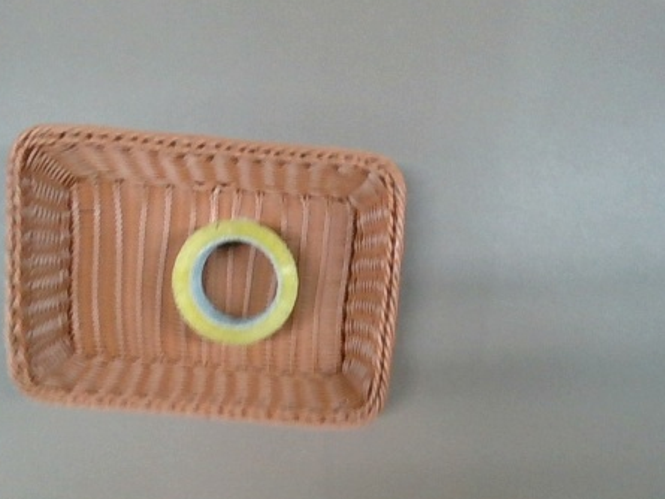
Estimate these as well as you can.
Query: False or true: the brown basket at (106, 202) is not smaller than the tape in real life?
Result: true
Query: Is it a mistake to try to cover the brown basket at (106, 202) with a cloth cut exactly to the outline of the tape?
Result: yes
